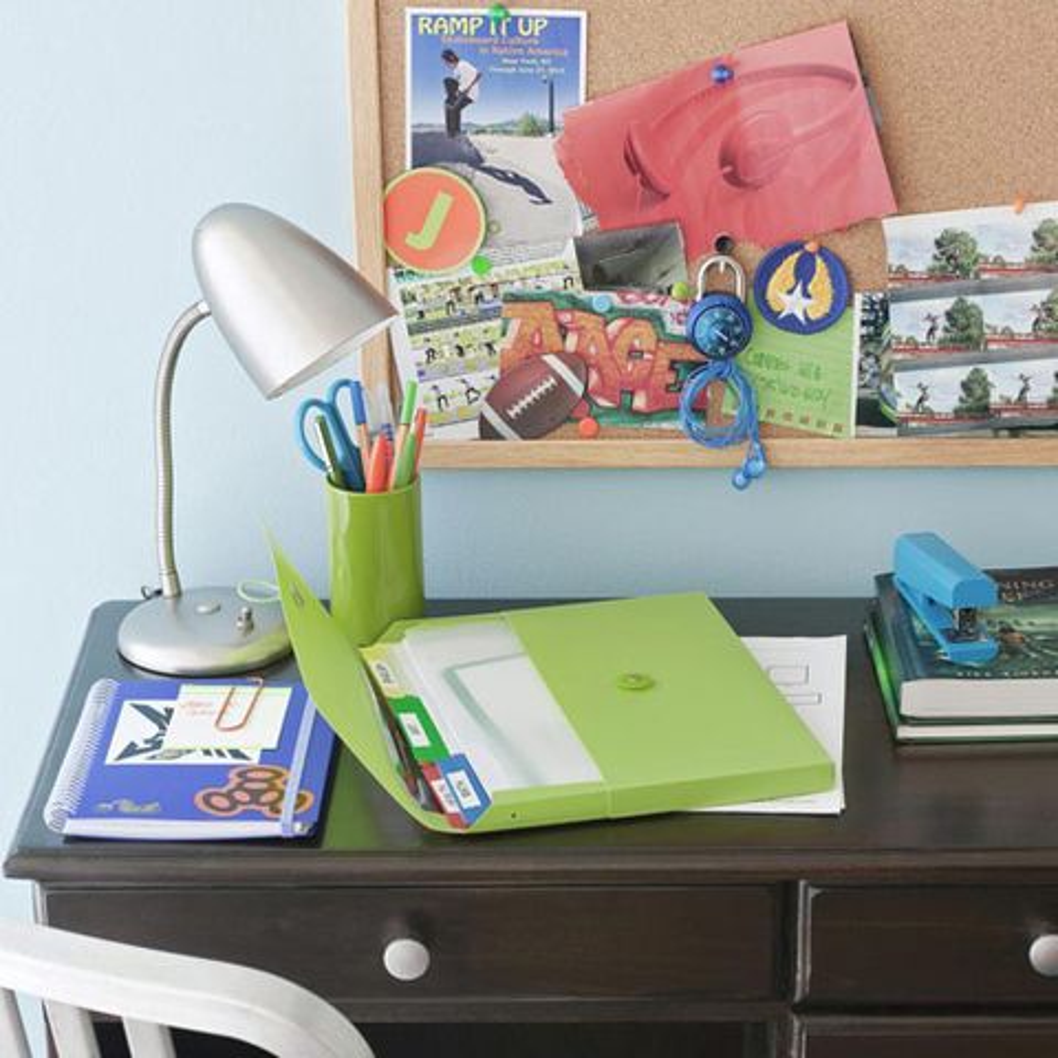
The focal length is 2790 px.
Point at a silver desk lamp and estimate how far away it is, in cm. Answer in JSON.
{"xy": [276, 353], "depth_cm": 170.1}
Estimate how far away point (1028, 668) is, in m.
1.800
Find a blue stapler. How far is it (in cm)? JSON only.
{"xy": [946, 596], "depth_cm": 180.3}
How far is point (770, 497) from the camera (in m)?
2.022
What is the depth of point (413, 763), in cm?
175.0
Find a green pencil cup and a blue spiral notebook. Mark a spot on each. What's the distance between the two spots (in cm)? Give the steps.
Green pencil cup: at (375, 558), depth ~ 187.0 cm
Blue spiral notebook: at (192, 761), depth ~ 175.7 cm
Difference across the image ~ 16.7 cm
Depth difference = 187.0 - 175.7 = 11.3 cm
Distance = sqrt(difference across the image**2 + depth difference**2) = sqrt(16.7**2 + 11.3**2) = 20.2 cm
